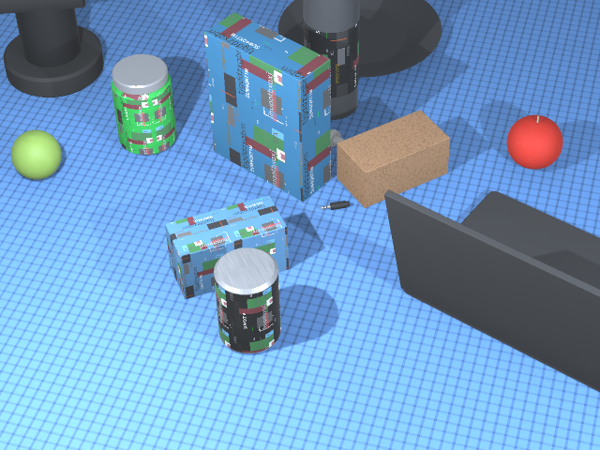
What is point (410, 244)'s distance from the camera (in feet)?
4.98

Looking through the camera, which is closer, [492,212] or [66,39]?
[492,212]

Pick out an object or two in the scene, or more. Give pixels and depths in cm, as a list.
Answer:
- laptop [506,277]: 143.7 cm
- ball [36,154]: 174.3 cm

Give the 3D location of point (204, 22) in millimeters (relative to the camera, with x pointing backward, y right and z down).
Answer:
(-2045, -147, -312)

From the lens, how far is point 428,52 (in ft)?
6.39

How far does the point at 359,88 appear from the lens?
1920 mm

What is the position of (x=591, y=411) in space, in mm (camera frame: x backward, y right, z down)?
(-1491, 328, 210)

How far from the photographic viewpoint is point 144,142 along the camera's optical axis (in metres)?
1.80

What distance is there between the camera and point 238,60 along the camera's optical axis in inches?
65.71

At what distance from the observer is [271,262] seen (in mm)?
1516

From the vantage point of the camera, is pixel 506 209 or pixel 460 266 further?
pixel 506 209

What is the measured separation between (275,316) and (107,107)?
0.52 m

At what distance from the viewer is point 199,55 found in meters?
1.98

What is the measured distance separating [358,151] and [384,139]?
4.3 centimetres

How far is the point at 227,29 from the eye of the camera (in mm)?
1688

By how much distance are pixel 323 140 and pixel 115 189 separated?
0.29 m

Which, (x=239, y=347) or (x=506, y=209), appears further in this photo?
(x=506, y=209)

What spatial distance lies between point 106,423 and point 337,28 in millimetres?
617
